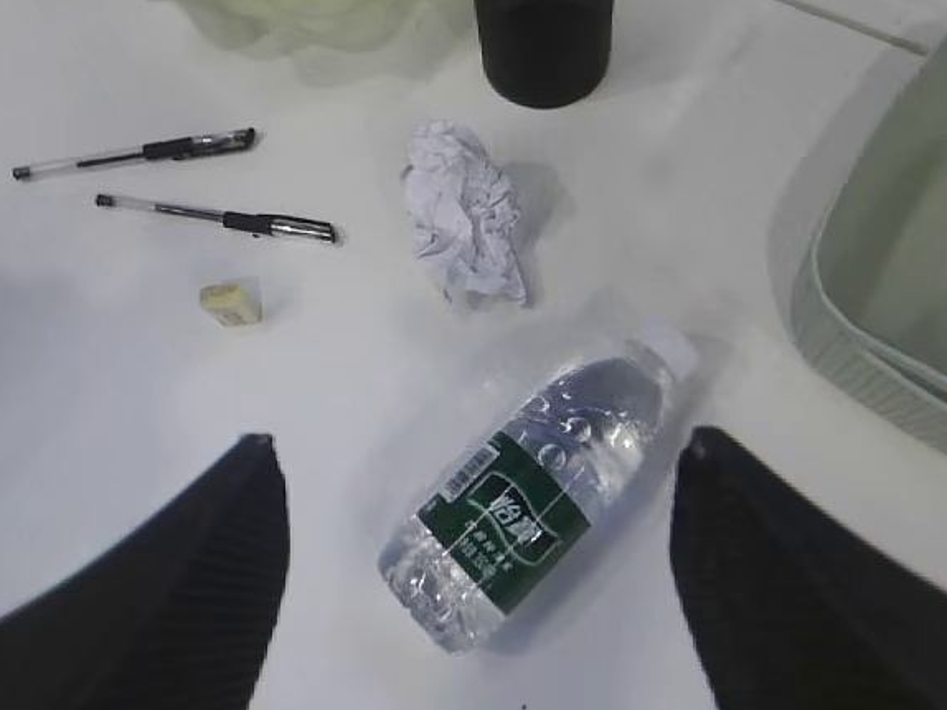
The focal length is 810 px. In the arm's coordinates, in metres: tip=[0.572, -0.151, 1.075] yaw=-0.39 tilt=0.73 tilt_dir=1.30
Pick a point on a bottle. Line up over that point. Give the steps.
Bottle: at (528, 504)
Going straight down, the gripper lands at: (519, 504)
Offset right in the picture: about 0.003 m
Offset up in the picture: about 0.000 m
Picture right, in the arm's axes = (cos(yaw), sin(yaw)) = (cos(-0.39), sin(-0.39)) = (0.925, -0.380)
Picture up, in the arm's axes = (-sin(yaw), cos(yaw)) = (0.380, 0.925)
Move = offset right * picture right + offset up * picture up = 0.003 * (0.925, -0.380) + 0.000 * (0.380, 0.925) = (0.003, -0.001) m
New position = tip + move = (0.572, -0.151) + (0.003, -0.001) = (0.575, -0.152) m
Distance to move = sqrt(0.003^2 + (-0.001)^2) = 0.003 m
Lined up before the move (within 0.02 m)? 0.003 < 0.02, so yes
